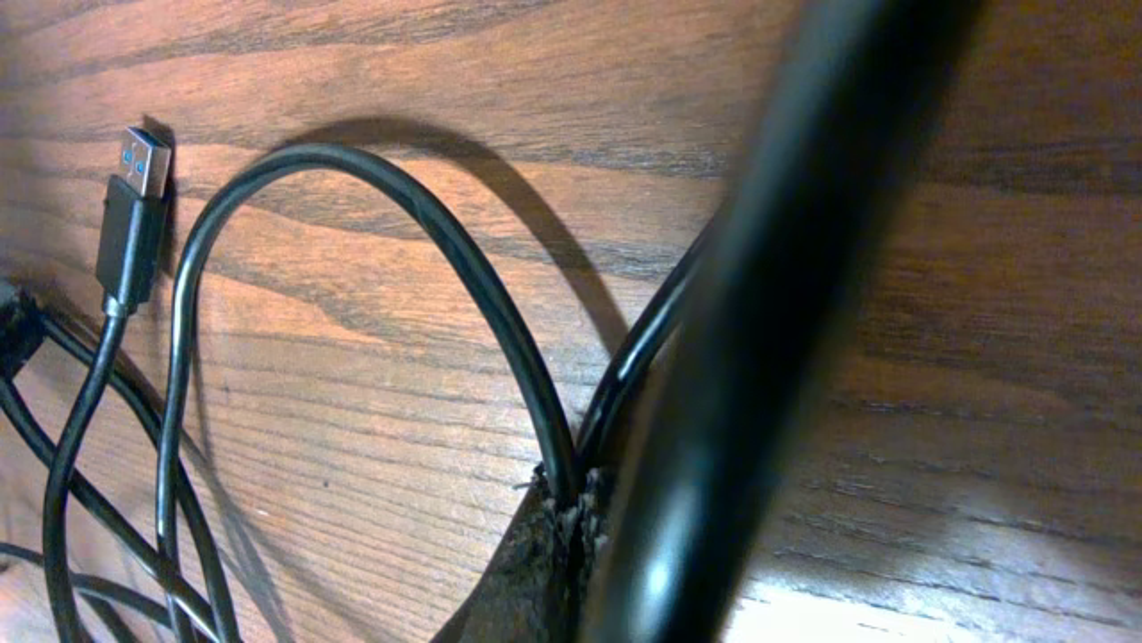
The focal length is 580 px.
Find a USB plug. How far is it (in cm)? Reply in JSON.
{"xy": [136, 204], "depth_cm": 12.9}
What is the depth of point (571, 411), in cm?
9.4
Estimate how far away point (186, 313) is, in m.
0.140
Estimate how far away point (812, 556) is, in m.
0.081
